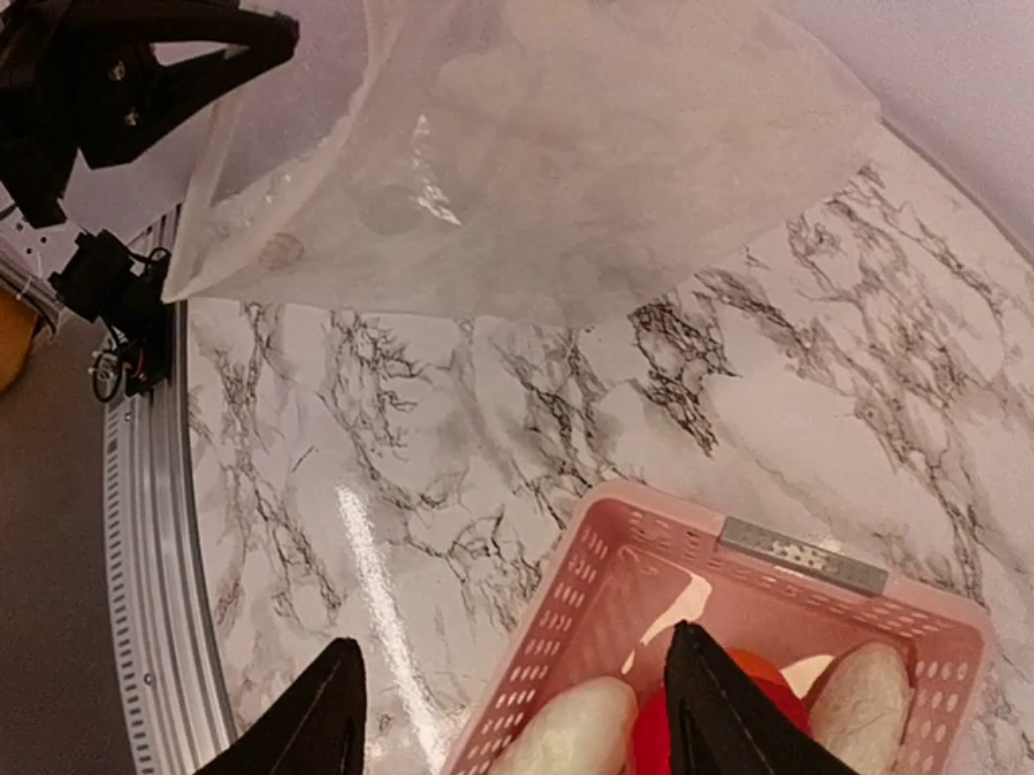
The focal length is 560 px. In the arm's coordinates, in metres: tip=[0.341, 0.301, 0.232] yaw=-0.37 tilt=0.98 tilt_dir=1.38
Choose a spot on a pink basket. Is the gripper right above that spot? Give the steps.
Pink basket: pixel (784, 573)
Spot straight below the gripper: (611, 659)
Offset right in the picture ~ 0.088 m
Offset up in the picture ~ 0.029 m
Picture right, in the arm's axes = (cos(yaw), sin(yaw)) = (cos(-0.37), sin(-0.37)) = (0.932, -0.362)
Picture up, in the arm's axes = (-sin(yaw), cos(yaw)) = (0.362, 0.932)
Move = offset right * picture right + offset up * picture up = 0.088 * (0.932, -0.362) + 0.029 * (0.362, 0.932) = (0.093, -0.005) m
New position = tip + move = (0.341, 0.301) + (0.093, -0.005) = (0.434, 0.296) m
Length of the move = sqrt(0.093**2 + (-0.005)**2) = 0.093 m
Lined up (within 0.02 m)? 0.093 >= 0.02, so no
